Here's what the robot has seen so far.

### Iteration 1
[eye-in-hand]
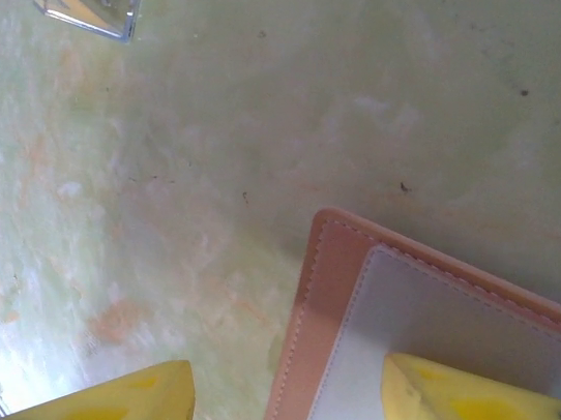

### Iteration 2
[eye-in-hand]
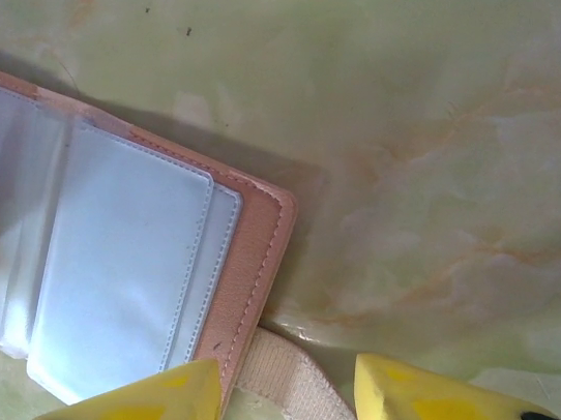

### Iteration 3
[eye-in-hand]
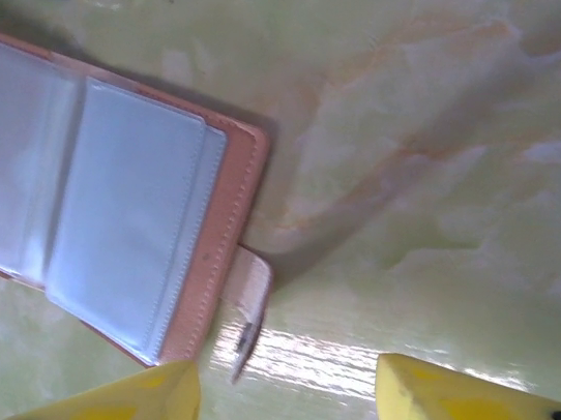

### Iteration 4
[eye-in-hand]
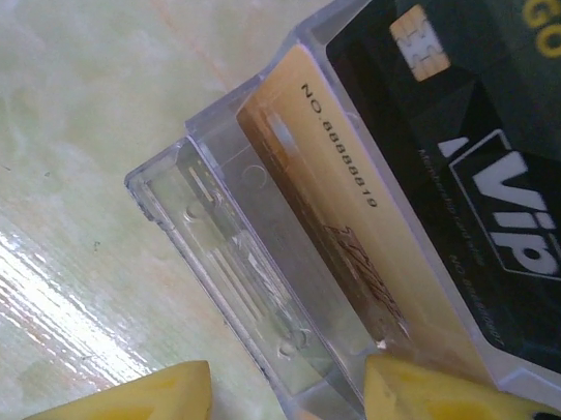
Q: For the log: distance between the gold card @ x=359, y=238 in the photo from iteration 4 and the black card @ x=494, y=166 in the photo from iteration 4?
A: roughly 1.2 inches
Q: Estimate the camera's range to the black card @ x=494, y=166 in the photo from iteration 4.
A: About 2.6 inches from the camera.
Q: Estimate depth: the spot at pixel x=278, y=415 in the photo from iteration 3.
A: The camera is 5.7 inches from the spot at pixel x=278, y=415 in the photo from iteration 3.
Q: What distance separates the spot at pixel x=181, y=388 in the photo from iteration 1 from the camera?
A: Maybe 3.3 inches.
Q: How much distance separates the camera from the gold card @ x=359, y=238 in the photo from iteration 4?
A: It's about 3.4 inches away.
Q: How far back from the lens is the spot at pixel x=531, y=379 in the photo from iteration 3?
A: Roughly 4.4 inches from the viewpoint.
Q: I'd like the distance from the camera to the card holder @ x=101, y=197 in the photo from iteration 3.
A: About 6.3 inches from the camera.
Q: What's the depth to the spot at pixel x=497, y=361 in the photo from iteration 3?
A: Estimated at 4.5 inches.
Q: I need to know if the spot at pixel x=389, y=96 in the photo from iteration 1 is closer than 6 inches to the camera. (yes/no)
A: Yes.
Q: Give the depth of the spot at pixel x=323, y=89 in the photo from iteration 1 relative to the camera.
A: I'd estimate 4.1 inches.
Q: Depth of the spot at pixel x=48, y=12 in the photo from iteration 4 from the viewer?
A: Its depth is about 5.1 inches.
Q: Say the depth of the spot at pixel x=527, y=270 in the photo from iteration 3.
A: It's roughly 4.3 inches from the lens.
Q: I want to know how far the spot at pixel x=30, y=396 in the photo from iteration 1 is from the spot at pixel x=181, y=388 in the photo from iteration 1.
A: I'd say 13.6 inches.
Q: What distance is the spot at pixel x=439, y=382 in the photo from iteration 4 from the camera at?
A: About 2.9 inches from the camera.
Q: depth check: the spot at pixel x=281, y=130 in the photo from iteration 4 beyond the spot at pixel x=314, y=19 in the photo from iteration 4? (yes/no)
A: Yes.
